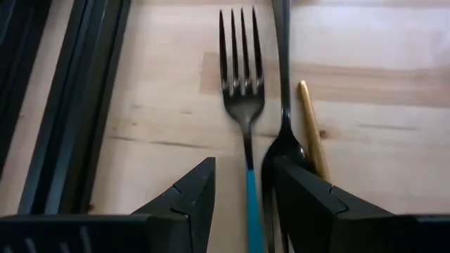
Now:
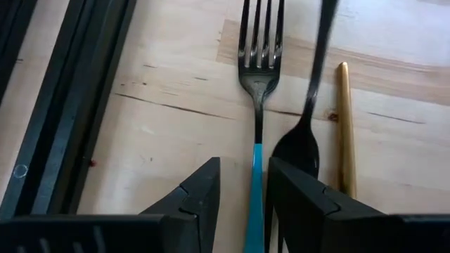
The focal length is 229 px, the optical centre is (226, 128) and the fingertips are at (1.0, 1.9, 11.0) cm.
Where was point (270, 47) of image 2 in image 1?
[252, 73]
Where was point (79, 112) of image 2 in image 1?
[74, 150]
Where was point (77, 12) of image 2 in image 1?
[67, 60]
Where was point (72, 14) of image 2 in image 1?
[63, 64]
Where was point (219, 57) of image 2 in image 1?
[202, 89]
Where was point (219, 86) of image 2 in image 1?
[206, 118]
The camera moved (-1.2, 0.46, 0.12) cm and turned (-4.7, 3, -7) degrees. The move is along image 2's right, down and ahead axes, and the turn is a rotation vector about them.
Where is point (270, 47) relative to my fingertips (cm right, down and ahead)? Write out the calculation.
In image 1: (252, 73)
Lens distortion: small
Corrected for the turn = (252, 73) rotated by (4.7, -3, 7) degrees = (248, 56)
Parallax in x = 248 - 270 = -22 px
Pixels from centre = 248 - 226 = 22 px
Depth = (focal length · move right - pixels from centre · move ahead) / parallax = (229 · (-1.2) - 22 · 0.12) / (-22) = (-274.8 - 2.64) / (-22) = -277.44 / (-22) = 12.6 cm
Right of the camera = (x - centre x) · depth / focal length = (270 - 226) · 12.6 / 229 = 2.4 cm
Down from the camera = (y - centre y) · depth / focal length = (47 - 128) · 12.6 / 229 = -4.5 cm
Offset = (right, down, depth) - fingertips = (2.4, -4.5, 12.6) - (1.0, 1.9, 11.0) = (1.4, -6.4, 1.6) cm
Would closing now pinch that exact spot? no
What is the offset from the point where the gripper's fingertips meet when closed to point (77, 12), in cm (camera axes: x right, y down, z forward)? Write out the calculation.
In image 1: (67, 60)
Lens distortion: small
Corrected for the turn = (67, 60) rotated by (4.7, -3, 7) degrees = (54, 15)
Parallax in x = 54 - 77 = -23 px
Pixels from centre = 54 - 226 = -172 px
Depth = (focal length · move right - pixels from centre · move ahead) / parallax = (229 · (-1.2) - (-172) · 0.12) / (-23) = (-274.8 - (-20.64)) / (-23) = -254.16 / (-23) = 11.1 cm
Right of the camera ≈ -7.4 cm
Down from the camera ≈ -5.8 cm
Offset = (right, down, depth) - fingertips = (-7.4, -5.8, 11.1) - (1.0, 1.9, 11.0) = (-8.4, -7.7, 0.1) cm
Would closing now pinch that exact spot? no
